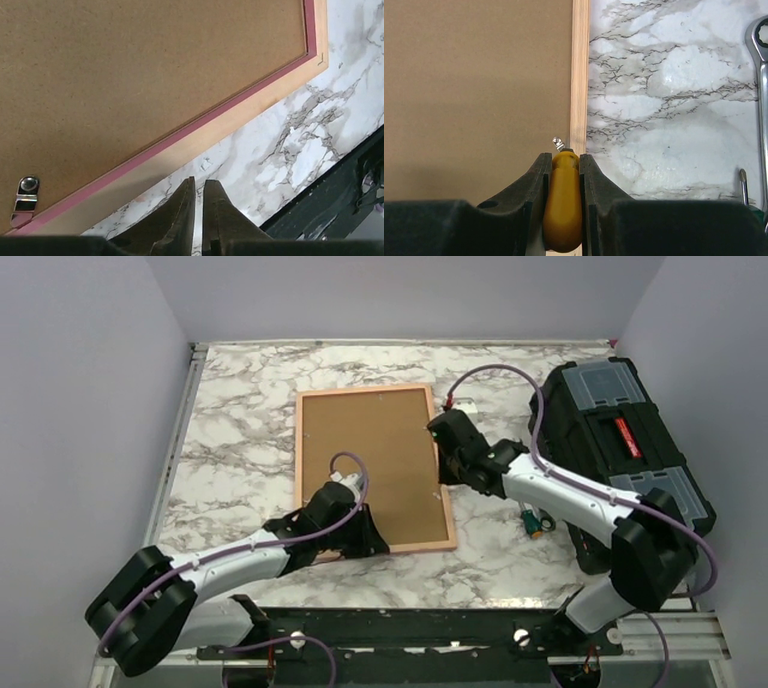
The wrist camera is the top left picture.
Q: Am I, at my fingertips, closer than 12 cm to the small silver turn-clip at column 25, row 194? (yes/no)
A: yes
